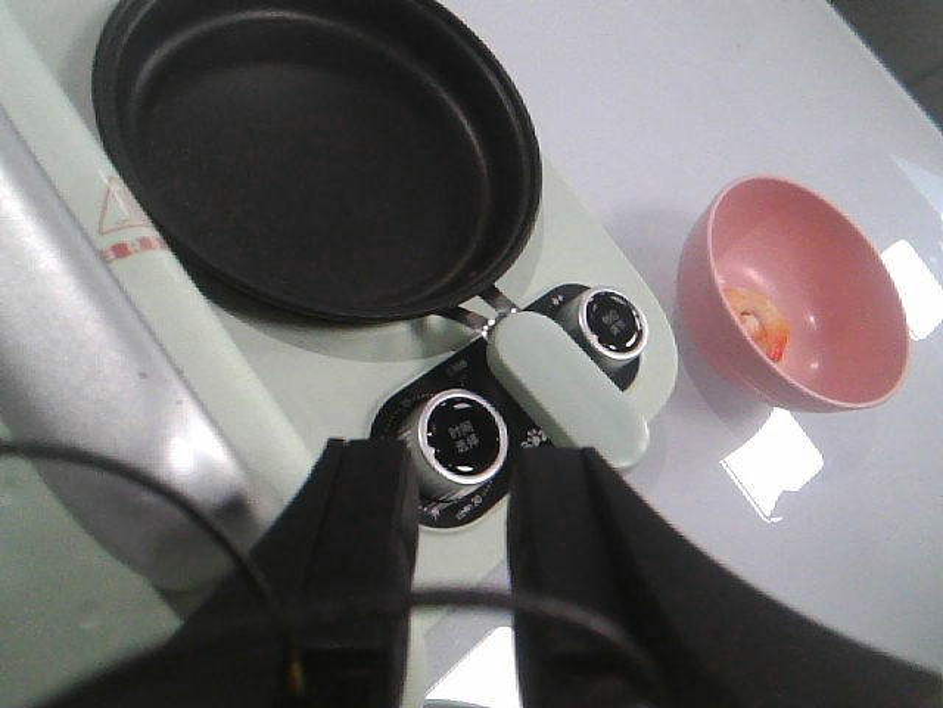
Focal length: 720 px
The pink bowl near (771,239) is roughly 0.14 m across.
